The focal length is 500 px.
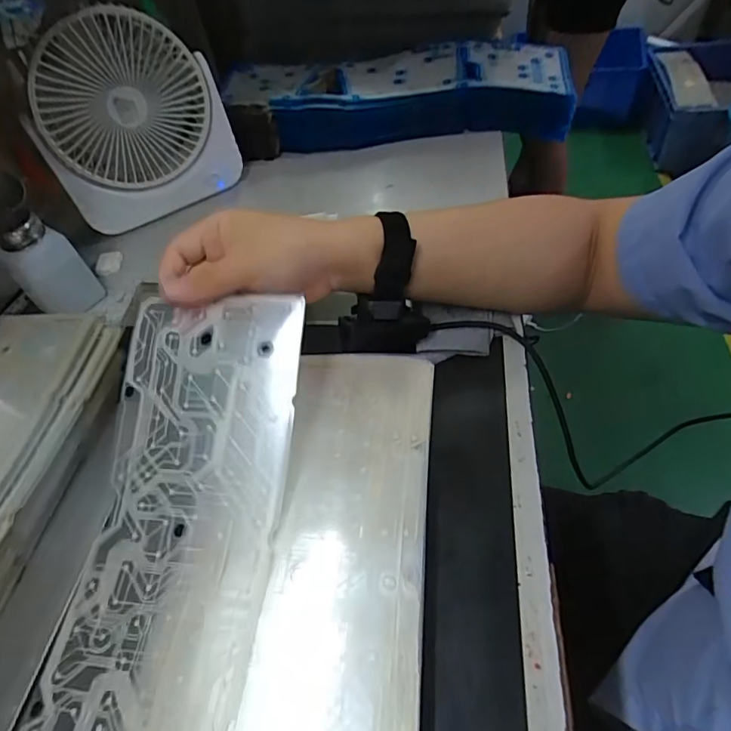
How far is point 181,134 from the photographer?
55.5 centimetres

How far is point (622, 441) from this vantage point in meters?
0.590

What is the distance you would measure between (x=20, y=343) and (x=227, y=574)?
26.2 centimetres

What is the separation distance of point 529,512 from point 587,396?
1.005 feet

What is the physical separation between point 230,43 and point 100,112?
1.059 ft

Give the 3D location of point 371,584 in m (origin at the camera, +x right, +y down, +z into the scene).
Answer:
(0.003, 0.126, 0.286)

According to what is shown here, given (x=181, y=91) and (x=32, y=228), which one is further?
(x=181, y=91)

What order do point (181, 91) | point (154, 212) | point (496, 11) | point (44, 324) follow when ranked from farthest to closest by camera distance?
point (496, 11) → point (154, 212) → point (181, 91) → point (44, 324)

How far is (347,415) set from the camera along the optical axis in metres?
0.360

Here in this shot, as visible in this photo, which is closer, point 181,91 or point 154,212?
point 181,91

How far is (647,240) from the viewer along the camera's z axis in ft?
1.150

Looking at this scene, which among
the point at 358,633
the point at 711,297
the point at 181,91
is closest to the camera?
the point at 358,633

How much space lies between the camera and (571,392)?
0.585 m

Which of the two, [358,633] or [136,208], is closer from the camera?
[358,633]

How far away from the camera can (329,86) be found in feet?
2.147

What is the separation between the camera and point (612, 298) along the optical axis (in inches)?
16.17

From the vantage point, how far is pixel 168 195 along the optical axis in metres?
0.591

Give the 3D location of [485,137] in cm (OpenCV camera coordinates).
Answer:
(15.8, -29.8, 65.0)

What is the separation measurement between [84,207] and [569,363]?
0.570 m

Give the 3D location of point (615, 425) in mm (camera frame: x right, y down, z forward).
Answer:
(296, 71, 589)

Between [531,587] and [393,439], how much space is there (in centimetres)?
12.3

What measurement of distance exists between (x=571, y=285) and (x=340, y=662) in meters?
0.323

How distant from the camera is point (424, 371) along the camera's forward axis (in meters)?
0.379
